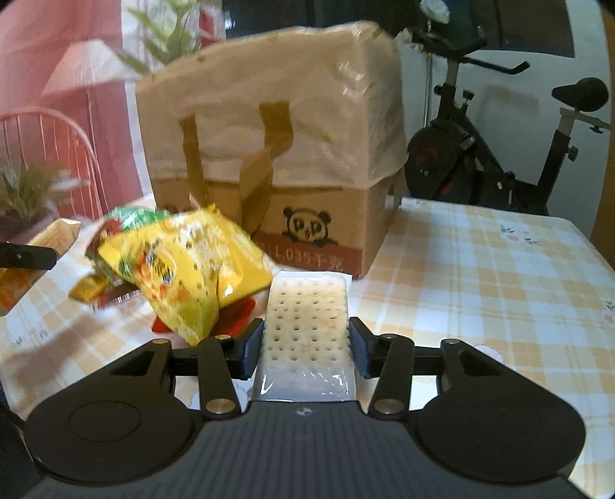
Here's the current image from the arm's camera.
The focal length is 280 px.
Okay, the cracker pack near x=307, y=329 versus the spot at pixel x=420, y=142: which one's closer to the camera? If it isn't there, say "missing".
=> That's the cracker pack near x=307, y=329.
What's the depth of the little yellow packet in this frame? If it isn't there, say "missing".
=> It's 26.3 cm away.
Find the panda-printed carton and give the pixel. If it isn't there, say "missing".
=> x=318, y=234
